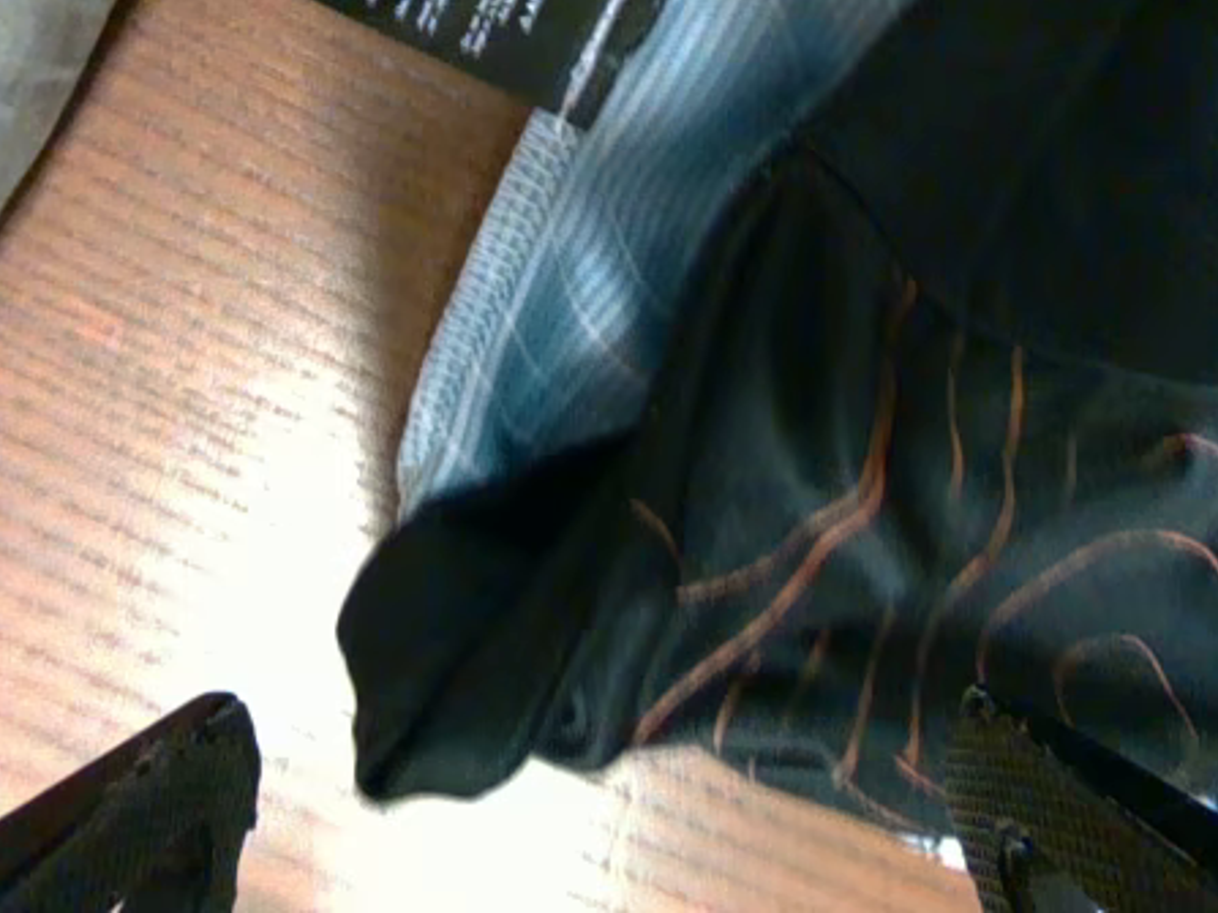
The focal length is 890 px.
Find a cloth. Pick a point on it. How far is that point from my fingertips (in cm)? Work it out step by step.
Where the fingertips would meet: at (594, 737), depth ≈ 9.5 cm
Cloth: at (1042, 453), depth ≈ 13.5 cm
Ahead = object depth - fingertip depth = 13.5 - 9.5 = 4.0 cm
Right of the fingertips ≈ 6.8 cm
Down from the fingertips ≈ -2.9 cm
Distance = sqrt(ahead^2 + right^2 + down^2) = sqrt(4.0^2 + 6.8^2 + (-2.9)^2) = 8.4 cm
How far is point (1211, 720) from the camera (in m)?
0.148
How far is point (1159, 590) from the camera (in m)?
0.142
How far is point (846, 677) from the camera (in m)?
0.140
